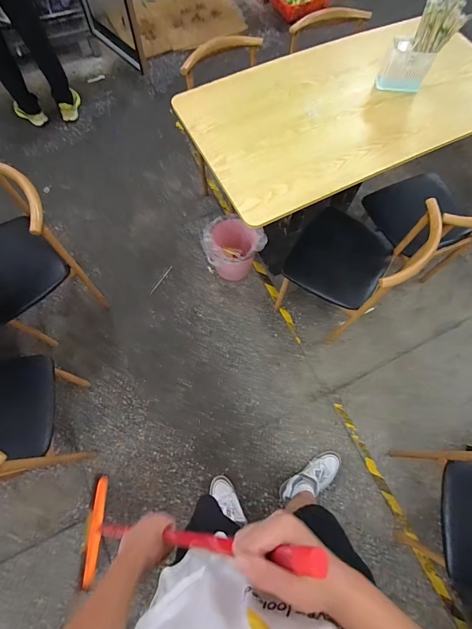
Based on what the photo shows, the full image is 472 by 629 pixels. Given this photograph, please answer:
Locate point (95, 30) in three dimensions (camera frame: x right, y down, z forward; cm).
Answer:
(-85.7, -173.5, 199.4)

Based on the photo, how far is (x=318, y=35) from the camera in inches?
57.05

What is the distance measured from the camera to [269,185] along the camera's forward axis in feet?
3.247

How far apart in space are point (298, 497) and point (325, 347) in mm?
628

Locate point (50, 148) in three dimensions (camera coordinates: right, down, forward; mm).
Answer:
(-1027, -920, 1810)

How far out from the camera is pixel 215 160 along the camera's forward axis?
1.015 meters

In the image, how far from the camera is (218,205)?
1754 millimetres

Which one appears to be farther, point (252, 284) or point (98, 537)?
point (252, 284)

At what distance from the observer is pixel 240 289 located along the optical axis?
1581mm

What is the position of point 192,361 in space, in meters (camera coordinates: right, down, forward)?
(-0.193, 0.210, 1.467)

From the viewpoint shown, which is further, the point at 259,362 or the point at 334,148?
the point at 259,362

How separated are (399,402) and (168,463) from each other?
1.020 metres

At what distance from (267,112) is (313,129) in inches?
6.82

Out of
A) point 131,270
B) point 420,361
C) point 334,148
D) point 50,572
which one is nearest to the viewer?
point 334,148

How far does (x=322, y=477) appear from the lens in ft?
4.115

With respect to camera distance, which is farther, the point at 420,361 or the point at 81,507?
the point at 420,361

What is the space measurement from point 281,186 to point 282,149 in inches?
5.88

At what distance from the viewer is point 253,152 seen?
3.415 ft

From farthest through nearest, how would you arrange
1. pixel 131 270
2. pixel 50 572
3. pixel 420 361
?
pixel 131 270 → pixel 420 361 → pixel 50 572

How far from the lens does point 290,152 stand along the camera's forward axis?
103.1 centimetres

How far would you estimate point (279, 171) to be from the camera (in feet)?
3.311

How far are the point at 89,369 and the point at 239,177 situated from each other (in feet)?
3.417

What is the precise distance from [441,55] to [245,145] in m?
0.840
